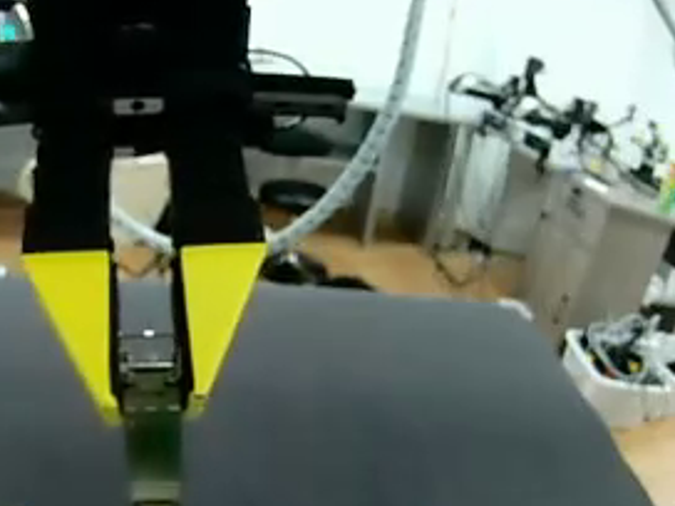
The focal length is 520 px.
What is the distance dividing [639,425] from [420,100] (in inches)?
69.97

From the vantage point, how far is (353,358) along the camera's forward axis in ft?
1.652

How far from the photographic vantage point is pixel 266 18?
247.6cm

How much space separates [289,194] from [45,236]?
1948 millimetres

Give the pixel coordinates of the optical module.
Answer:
(150, 378)

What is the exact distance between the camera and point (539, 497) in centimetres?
37.8

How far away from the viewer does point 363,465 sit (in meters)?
0.377

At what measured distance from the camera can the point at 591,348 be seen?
1714mm

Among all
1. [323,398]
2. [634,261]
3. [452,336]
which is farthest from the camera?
[634,261]

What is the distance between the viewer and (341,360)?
0.496 m

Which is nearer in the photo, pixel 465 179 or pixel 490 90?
pixel 490 90

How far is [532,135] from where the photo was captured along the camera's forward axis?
6.624 feet

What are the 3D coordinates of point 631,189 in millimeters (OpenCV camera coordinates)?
(1237, -301, 1935)

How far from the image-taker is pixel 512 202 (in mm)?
2510

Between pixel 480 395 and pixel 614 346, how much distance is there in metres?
1.497

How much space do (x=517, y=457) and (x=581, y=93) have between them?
2.965 metres

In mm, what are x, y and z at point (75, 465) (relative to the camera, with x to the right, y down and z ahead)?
(-181, 148, 312)

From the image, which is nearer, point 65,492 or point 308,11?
point 65,492
